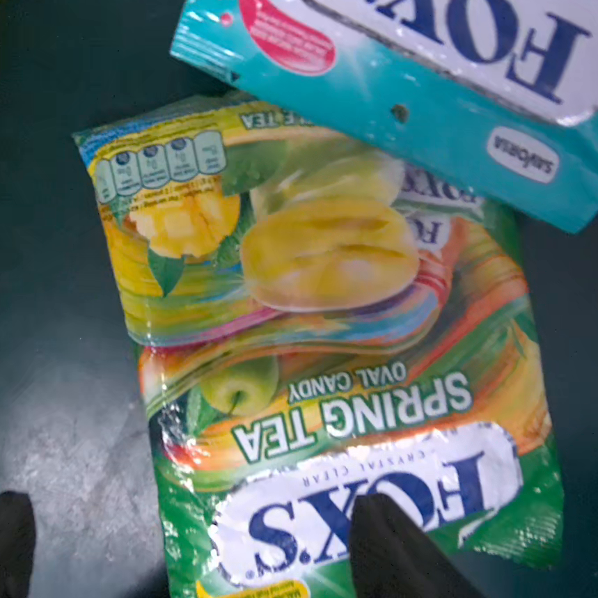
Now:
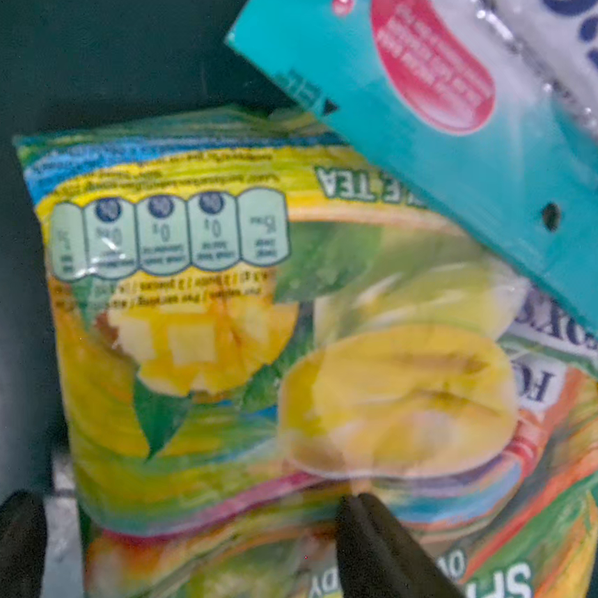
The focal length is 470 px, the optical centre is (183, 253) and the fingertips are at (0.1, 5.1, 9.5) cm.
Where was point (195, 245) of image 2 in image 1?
[171, 168]
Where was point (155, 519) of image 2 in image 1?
[172, 335]
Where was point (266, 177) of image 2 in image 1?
[210, 125]
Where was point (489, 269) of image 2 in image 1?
[372, 158]
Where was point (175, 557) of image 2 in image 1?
[189, 363]
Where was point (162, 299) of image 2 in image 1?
[157, 201]
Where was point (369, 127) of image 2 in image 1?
[259, 82]
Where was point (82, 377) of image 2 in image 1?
[121, 256]
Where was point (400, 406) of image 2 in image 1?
[326, 257]
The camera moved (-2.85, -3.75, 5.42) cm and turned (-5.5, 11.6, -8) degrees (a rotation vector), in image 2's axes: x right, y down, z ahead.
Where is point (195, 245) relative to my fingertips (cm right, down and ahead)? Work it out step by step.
Match in image 1: (171, 168)
Lens distortion: small
With the camera's turn undone = (171, 168) rotated by (5.5, -11.6, 8) degrees = (89, 110)
Parallax in y = 110 − 245 = -135 px
Pixels from centre = 110 − 253 = -143 px
Depth = (focal length × move down − pixels from centre × move ahead) ÷ parallax = (470 × (-3.75) − (-143) × 5.42) ÷ (-135) = (-1762.5 − (-775.06)) ÷ (-135) = -987.44 ÷ (-135) = 7.3 cm
Right of the camera = (x − centre x) × depth ÷ focal length = (195 − 183) × 7.3 ÷ 470 = 0.2 cm
Down from the camera = (y − centre y) × depth ÷ focal length = (245 − 253) × 7.3 ÷ 470 = -0.1 cm
From the fingertips = (right, down, depth) − fingertips = (0.2, -0.1, 7.3) − (0.1, 5.1, 9.5) = (0.1, -5.2, -2.2) cm
Between the fingers? no
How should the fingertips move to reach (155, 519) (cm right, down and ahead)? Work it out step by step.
Match in image 1: (172, 335)
Lens distortion: small
With the camera's turn undone = (172, 335) rotated by (5.5, -11.6, 8) degrees = (67, 282)
Parallax in y = 282 − 519 = -237 px
Pixels from centre = 282 − 253 = 29 px
Depth = (focal length × move down − pixels from centre × move ahead) ÷ parallax = (470 × (-3.75) − 29 × 5.42) ÷ (-237) = (-1762.5 − 157.18) ÷ (-237) = -1919.68 ÷ (-237) = 8.1 cm
Right of the camera ≈ -0.5 cm
Down from the camera ≈ 4.3 cm
From the fingertips = (right, down, depth) − fingertips = (-0.5, 4.3, 8.1) − (0.1, 5.1, 9.5) = (-0.6, -0.8, -1.4) cm
Between the fingers? maybe
